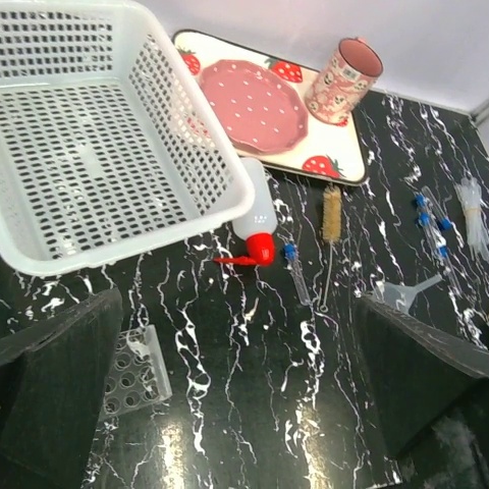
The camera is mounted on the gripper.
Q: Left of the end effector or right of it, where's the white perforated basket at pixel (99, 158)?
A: left
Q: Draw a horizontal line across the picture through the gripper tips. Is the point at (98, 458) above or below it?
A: below
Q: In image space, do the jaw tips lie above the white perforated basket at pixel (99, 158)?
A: no
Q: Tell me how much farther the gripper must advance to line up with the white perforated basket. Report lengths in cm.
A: 33.9 cm
